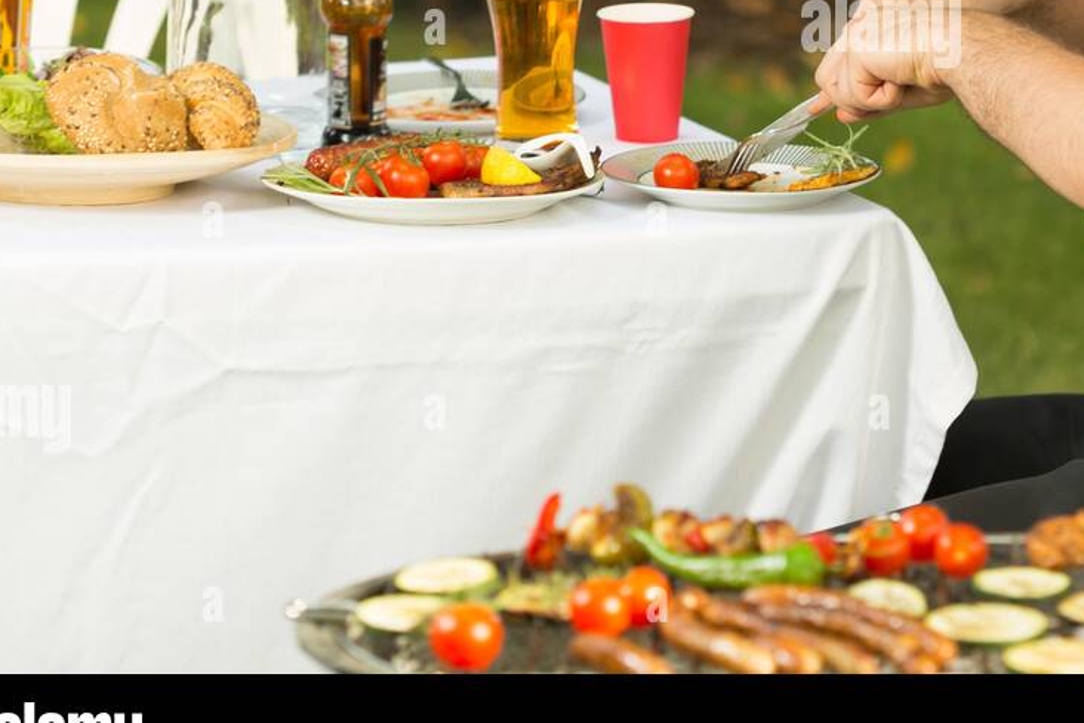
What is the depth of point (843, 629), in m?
1.560
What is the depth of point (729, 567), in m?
1.657
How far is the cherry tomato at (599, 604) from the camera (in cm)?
156.6
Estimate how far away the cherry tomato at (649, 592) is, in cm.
158.3
